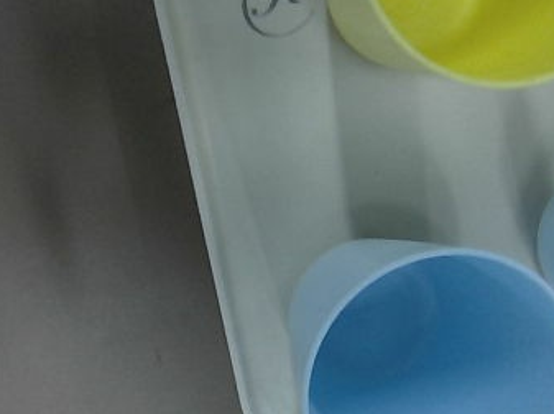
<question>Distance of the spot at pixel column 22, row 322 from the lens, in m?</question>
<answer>0.263 metres</answer>
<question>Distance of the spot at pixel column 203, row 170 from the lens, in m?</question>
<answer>0.264 metres</answer>
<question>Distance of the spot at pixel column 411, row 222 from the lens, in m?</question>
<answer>0.279 metres</answer>
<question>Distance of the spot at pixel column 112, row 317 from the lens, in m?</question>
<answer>0.268 metres</answer>
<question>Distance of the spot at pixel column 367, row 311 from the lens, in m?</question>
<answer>0.270 metres</answer>
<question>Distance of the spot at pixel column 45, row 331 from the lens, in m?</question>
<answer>0.265 metres</answer>
